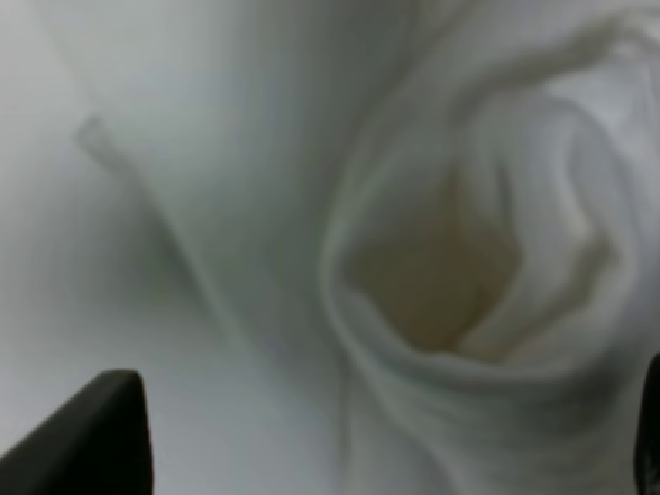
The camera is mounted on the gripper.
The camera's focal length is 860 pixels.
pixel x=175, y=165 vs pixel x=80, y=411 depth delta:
0.10 m
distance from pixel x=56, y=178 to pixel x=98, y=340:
0.04 m
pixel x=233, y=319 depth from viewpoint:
0.22 m
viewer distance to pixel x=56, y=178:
0.20 m
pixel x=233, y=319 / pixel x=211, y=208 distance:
0.03 m
